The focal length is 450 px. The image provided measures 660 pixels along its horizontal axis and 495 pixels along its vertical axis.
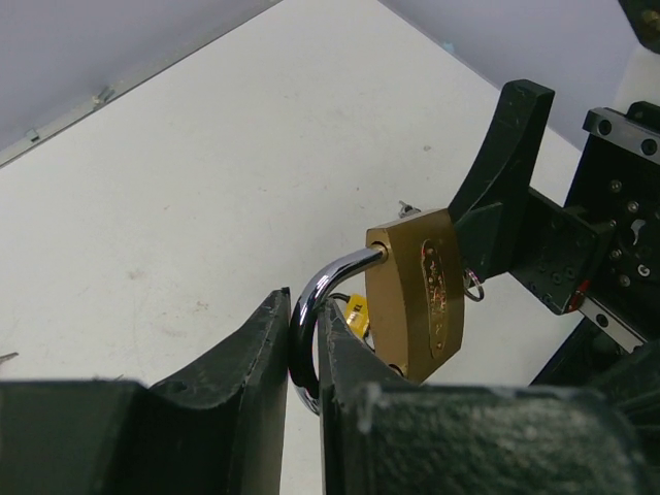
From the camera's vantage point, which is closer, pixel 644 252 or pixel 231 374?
pixel 231 374

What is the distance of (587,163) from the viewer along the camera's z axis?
0.199m

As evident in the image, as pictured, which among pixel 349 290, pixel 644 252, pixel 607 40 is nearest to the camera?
pixel 644 252

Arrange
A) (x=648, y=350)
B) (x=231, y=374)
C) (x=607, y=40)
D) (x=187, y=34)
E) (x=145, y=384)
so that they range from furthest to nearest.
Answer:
(x=187, y=34), (x=607, y=40), (x=145, y=384), (x=648, y=350), (x=231, y=374)

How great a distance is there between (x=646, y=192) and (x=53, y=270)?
0.614 m

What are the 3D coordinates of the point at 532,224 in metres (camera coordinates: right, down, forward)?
(0.099, -0.011, 0.221)

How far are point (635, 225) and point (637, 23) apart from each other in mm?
77

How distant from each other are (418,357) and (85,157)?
615mm

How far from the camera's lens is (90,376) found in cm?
51.1

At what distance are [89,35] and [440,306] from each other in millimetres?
655

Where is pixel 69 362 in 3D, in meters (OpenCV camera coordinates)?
(-0.309, 0.136, 0.515)

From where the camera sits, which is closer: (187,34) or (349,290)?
(349,290)

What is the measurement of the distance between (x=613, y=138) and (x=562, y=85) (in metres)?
0.622

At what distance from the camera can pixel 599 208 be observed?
0.200 m

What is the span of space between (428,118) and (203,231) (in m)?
0.387

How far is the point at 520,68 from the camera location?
740 mm

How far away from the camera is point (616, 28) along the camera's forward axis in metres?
0.607

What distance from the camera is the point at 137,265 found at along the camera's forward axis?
0.571 m

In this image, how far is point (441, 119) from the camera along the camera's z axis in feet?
2.318

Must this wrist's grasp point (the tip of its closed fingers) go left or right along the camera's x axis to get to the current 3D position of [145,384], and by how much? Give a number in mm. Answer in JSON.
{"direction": "left", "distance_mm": 207}

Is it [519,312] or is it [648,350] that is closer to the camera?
[648,350]

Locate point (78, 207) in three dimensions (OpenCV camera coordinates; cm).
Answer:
(-34.2, -5.4, 59.7)

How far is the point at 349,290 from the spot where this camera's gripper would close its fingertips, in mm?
433

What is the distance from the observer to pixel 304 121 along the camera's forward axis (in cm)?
68.5

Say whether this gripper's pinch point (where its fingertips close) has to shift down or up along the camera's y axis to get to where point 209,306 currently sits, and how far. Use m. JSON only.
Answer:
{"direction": "down", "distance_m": 0.056}

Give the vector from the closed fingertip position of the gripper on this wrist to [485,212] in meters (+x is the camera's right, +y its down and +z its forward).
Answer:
(0.080, -0.035, 0.058)

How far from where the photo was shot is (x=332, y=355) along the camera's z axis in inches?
3.62
